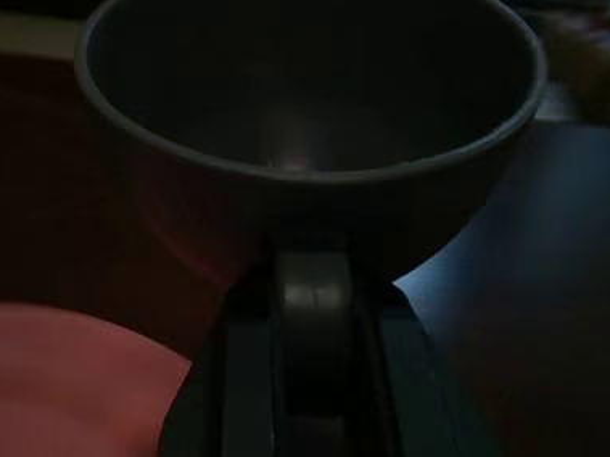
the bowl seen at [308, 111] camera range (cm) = 17.4
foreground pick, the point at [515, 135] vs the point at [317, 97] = point at [515, 135]
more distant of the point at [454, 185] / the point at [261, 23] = point at [261, 23]
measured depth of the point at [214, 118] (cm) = 16.9
